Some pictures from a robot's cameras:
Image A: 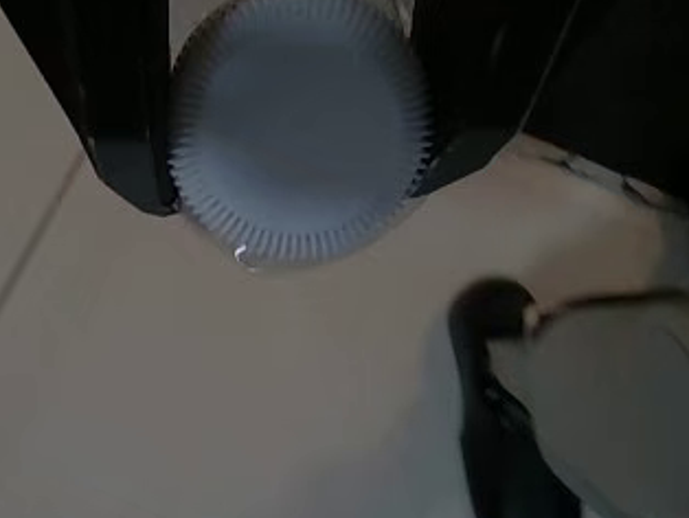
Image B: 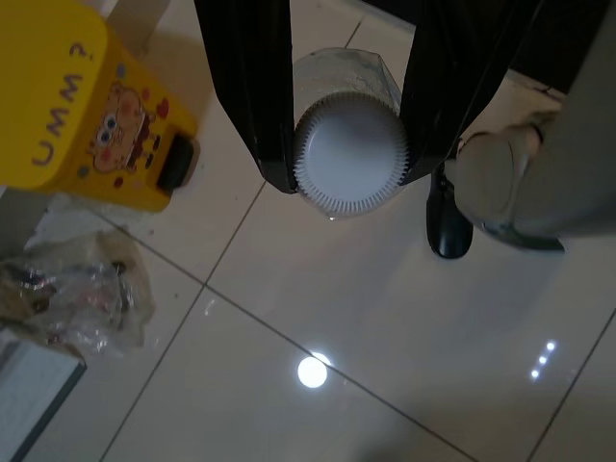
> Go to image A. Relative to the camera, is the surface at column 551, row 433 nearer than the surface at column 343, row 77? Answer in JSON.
{"estimate": false}
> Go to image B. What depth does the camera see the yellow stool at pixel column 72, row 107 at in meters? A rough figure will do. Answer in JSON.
{"estimate_m": 0.41}
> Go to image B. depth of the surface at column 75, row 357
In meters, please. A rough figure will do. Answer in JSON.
{"estimate_m": 0.62}
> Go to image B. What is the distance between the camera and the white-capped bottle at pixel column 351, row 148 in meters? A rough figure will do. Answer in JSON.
{"estimate_m": 0.08}
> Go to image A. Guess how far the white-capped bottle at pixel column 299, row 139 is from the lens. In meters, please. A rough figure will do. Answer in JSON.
{"estimate_m": 0.09}
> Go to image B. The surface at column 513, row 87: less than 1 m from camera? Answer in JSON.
{"estimate": true}
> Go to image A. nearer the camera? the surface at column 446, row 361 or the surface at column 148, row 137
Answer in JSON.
{"estimate": "surface at column 148, row 137"}
